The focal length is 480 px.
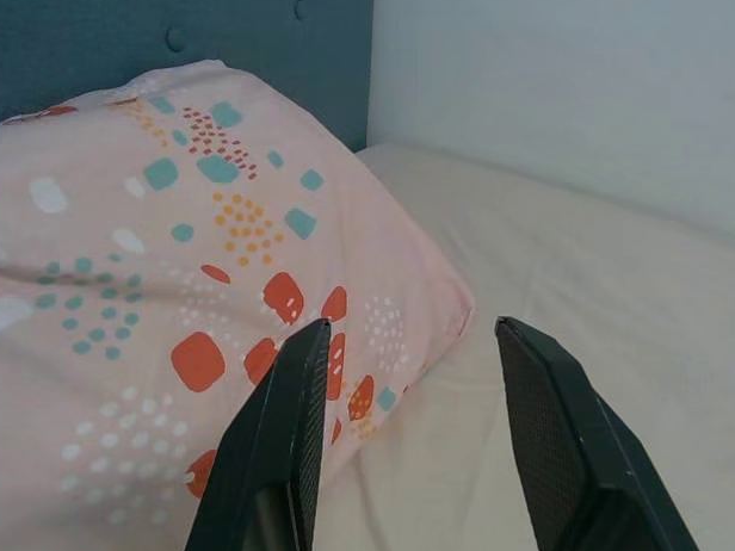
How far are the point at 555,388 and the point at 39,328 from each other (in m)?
0.258

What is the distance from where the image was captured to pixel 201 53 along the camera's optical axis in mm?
505

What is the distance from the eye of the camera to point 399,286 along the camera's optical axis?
41.5 centimetres

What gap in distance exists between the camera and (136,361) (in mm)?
258

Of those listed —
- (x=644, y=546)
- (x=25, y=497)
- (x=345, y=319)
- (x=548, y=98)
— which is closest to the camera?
(x=644, y=546)

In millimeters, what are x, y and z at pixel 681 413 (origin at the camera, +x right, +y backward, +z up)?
(315, -474, -138)

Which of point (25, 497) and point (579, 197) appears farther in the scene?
point (579, 197)

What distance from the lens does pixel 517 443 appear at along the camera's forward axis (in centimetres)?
9.8

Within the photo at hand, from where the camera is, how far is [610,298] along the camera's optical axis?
0.618 meters

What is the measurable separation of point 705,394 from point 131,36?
0.669m

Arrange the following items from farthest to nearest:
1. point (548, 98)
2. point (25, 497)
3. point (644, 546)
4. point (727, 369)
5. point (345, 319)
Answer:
point (548, 98), point (727, 369), point (345, 319), point (25, 497), point (644, 546)

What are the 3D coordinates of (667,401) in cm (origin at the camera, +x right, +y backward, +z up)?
(30.8, -48.5, -12.9)

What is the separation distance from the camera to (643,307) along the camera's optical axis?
0.607 m

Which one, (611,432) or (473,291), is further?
(473,291)

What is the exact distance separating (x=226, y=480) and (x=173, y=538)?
0.189 meters

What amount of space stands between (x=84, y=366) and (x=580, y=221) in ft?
2.424

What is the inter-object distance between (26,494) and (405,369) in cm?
29.5

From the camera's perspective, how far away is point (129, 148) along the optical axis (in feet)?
1.029

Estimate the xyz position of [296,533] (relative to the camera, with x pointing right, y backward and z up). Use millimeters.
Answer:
(-11, -74, -40)

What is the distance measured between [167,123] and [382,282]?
0.679ft

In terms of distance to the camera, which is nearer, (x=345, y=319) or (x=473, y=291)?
(x=345, y=319)

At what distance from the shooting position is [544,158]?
82.7 cm

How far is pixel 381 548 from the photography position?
1.115 ft
